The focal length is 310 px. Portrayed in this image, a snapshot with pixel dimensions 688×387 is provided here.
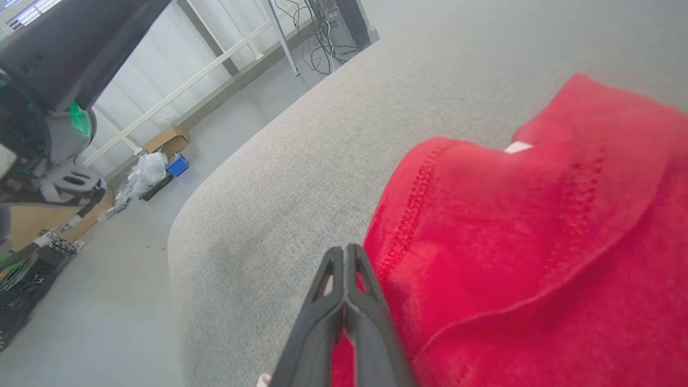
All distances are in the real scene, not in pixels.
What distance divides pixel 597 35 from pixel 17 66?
1.013 ft

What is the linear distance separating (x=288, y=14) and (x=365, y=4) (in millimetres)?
1021

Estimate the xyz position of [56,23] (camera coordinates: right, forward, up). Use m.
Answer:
(-0.094, 0.100, 0.056)

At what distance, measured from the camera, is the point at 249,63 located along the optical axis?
204.1cm

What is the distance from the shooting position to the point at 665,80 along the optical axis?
0.157 metres

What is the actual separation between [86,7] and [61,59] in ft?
0.063

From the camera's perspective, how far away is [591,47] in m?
0.210

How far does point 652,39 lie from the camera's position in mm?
187

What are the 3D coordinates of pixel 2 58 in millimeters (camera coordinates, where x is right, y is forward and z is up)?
(-106, 93, 43)

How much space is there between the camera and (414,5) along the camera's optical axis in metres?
0.873

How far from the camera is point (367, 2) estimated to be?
3.265ft

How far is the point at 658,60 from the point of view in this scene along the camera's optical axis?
6.74 inches

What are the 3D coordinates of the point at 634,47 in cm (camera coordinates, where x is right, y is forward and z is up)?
(17.6, 18.9, 8.9)

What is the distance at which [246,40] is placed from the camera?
6.438ft

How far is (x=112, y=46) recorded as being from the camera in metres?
0.113
